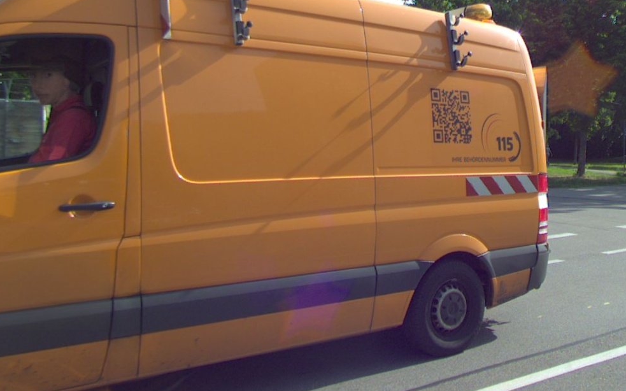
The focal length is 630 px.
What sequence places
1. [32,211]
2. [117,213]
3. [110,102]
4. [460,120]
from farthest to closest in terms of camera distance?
[460,120]
[110,102]
[117,213]
[32,211]

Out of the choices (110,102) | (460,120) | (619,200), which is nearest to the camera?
(110,102)

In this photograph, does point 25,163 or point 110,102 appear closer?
point 25,163

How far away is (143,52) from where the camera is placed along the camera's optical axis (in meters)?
3.59

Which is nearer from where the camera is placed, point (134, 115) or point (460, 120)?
point (134, 115)

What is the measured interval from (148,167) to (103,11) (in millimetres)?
836

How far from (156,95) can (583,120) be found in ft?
96.9

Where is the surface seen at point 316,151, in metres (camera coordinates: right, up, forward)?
(0.03, 0.27, 4.09)

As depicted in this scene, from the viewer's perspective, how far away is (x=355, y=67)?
14.1 feet

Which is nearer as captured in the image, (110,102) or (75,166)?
(75,166)

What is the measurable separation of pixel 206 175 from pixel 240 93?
20.6 inches

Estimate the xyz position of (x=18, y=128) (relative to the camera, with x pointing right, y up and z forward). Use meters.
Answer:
(-1.41, 0.32, 3.28)

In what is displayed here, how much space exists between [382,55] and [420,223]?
1.18 metres

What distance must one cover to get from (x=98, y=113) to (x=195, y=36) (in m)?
0.67

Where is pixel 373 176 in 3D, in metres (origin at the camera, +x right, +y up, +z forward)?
(0.41, 0.13, 4.29)

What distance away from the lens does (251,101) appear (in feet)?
12.8

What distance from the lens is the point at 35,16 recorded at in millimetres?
3341

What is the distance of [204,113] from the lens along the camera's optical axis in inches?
147

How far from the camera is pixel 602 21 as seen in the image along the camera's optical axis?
26.2 m

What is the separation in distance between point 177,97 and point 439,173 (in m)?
1.97

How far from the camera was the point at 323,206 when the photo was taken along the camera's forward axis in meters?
4.10

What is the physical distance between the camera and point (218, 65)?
3799mm

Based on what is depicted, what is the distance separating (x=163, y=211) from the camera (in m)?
3.61
